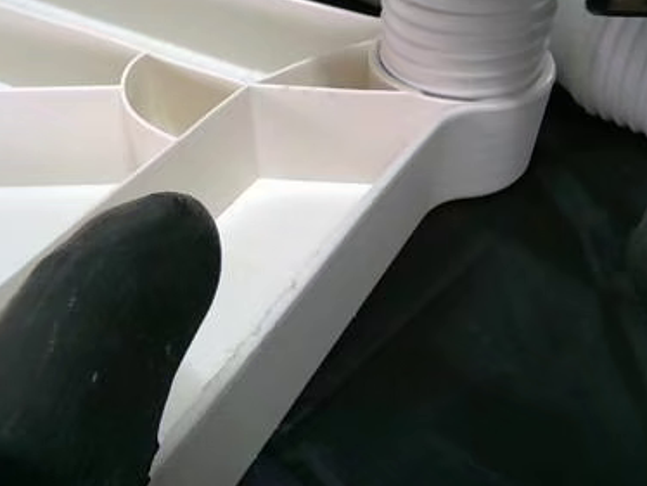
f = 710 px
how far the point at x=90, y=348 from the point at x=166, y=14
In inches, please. 6.7 in
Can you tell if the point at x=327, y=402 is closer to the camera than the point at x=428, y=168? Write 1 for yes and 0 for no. 1
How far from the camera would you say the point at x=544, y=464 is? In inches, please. 5.4 in
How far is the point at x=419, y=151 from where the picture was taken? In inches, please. 6.4 in
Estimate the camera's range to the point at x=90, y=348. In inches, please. 2.7 in
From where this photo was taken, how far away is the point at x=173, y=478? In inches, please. 4.2 in
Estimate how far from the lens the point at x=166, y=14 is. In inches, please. 8.5 in
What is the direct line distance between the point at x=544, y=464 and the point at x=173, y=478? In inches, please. 2.8 in
